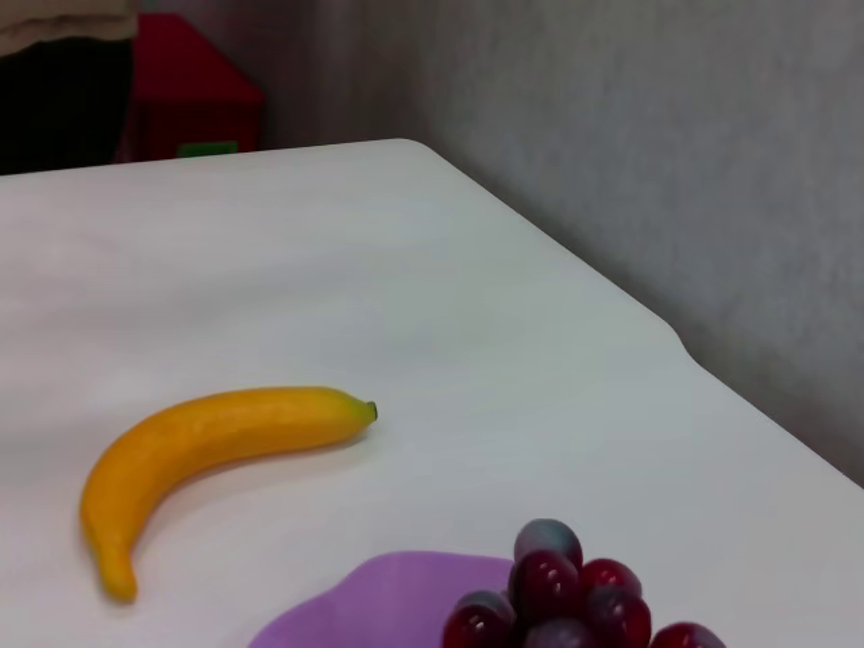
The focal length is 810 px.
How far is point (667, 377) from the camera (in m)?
0.69
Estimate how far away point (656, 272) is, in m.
0.81
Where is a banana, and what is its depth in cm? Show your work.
Location: (199, 435)
Endpoints: (89, 546), (304, 387)
Apparent size = √((304 - 89)² + (546 - 387)²) = 267 px
Actual size ≈ 15.2 cm
Distance from the camera = focal length × actual size / apparent size = 810 × 15.2 / 267 = 46.1 cm
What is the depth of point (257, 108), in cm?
127.0
